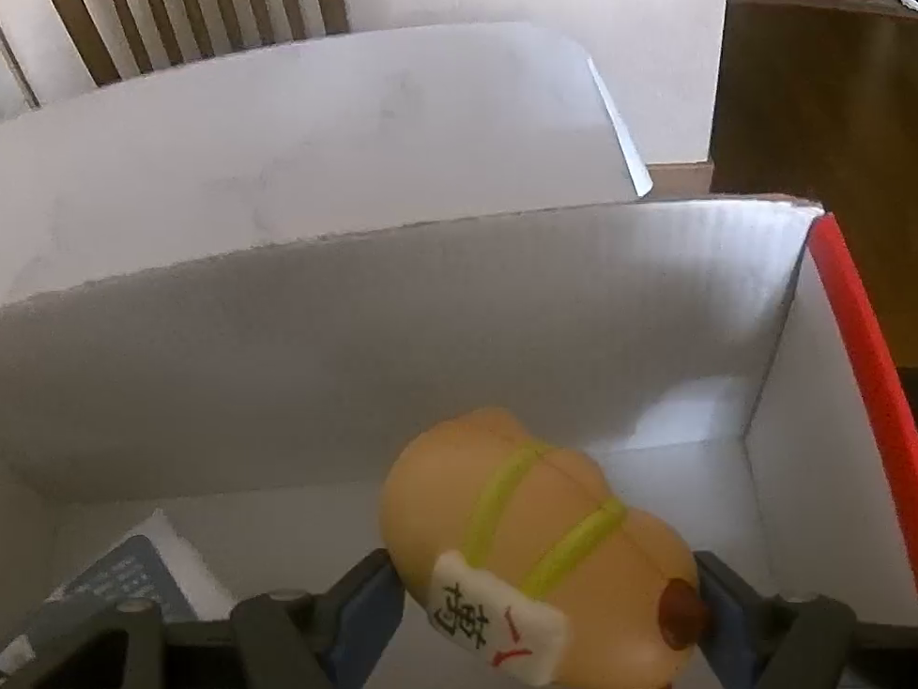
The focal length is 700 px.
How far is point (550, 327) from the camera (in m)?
0.181
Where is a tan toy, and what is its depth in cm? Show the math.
Pixel: (522, 558)
Opposite edges: (487, 664), (597, 466)
Span in pixels = √((597 − 487)² + (664 − 466)²) = 227 px
True span ≈ 4.1 cm
Distance from the camera = focal length × true span / span in pixels = 700 × 4.1 / 227 = 12.6 cm
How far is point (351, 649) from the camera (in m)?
0.102
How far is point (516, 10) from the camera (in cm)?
101.7
